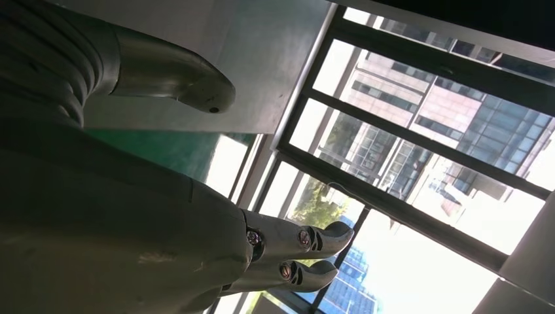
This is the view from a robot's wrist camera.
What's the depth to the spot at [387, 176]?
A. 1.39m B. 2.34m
B

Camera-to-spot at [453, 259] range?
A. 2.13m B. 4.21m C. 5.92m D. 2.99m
A

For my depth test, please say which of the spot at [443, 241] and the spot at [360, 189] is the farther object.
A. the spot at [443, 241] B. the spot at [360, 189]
B

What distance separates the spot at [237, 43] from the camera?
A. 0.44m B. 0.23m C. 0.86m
A

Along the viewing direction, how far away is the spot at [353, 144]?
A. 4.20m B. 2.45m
B

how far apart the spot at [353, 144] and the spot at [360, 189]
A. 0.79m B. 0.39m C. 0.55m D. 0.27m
B

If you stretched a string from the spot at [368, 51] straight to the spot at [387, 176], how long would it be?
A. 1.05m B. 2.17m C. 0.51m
A

